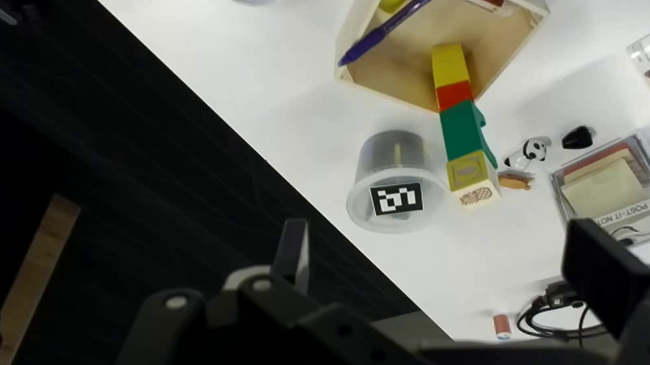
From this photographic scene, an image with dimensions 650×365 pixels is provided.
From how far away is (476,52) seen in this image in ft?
1.450

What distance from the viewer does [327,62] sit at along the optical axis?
18.93 inches

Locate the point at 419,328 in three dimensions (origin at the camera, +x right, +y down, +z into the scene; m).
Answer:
(0.556, 0.854, 2.815)

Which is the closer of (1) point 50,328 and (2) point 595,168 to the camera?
(2) point 595,168

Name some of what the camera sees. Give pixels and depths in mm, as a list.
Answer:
- box (396, 69): 457 mm
- lidded tub (393, 193): 534 mm

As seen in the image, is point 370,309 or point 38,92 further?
point 370,309

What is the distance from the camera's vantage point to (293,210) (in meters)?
1.980

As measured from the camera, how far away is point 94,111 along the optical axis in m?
1.586

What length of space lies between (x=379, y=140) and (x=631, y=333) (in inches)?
18.28

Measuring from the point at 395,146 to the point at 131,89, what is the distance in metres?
1.211

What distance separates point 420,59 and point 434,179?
12.5 centimetres

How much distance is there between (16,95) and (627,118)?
165.8 centimetres

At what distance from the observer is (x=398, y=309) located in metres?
2.676

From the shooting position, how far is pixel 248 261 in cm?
231.4

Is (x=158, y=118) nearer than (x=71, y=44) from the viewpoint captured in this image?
No

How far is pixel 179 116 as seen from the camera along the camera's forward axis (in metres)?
1.588

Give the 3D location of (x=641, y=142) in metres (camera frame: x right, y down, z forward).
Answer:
(0.366, -0.047, 0.539)

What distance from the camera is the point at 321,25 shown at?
449mm
